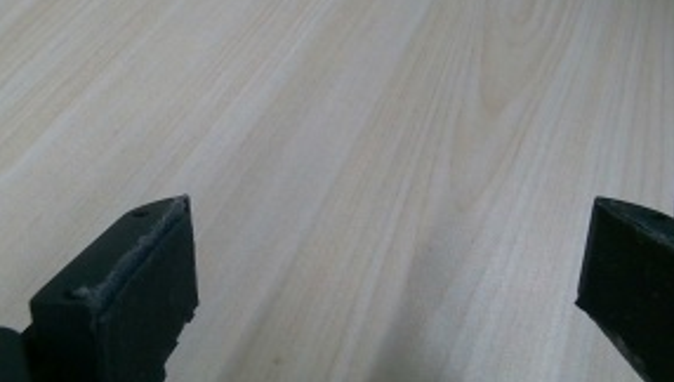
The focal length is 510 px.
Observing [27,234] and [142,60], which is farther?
[142,60]

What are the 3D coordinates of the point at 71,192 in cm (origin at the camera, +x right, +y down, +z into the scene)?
(-7.2, 0.0, 13.9)

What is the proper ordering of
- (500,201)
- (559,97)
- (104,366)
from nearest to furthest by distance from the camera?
(104,366) < (500,201) < (559,97)

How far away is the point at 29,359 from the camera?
63 millimetres

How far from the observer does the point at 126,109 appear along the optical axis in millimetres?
155

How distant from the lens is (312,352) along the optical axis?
0.127 m

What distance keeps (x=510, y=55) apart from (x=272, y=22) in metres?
0.091

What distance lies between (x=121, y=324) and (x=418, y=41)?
0.510ft

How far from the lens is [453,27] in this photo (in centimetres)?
19.7

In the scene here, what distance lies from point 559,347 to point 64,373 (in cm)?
12.2

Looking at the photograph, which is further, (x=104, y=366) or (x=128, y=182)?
(x=128, y=182)

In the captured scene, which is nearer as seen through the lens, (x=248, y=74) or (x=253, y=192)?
(x=253, y=192)

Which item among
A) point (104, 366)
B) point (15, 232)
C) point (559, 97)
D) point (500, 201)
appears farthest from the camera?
point (559, 97)

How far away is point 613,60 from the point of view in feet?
0.666

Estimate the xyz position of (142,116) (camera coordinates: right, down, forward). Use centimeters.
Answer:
(-5.9, -2.2, 15.5)

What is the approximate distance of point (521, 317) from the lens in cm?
14.0

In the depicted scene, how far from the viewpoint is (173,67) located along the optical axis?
0.166 meters

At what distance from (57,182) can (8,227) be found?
17mm

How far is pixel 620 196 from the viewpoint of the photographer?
0.550 ft

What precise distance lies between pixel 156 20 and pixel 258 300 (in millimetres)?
106

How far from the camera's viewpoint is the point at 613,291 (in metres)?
0.086

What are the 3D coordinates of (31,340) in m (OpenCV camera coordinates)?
(-0.038, 0.019, 0.064)

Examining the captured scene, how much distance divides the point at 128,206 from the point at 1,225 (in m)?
0.031
